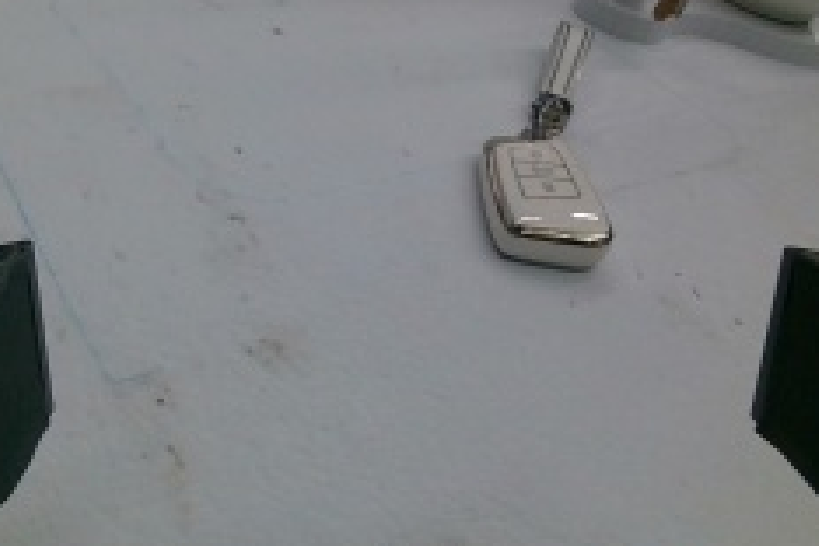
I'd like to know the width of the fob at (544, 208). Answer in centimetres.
3.9 centimetres

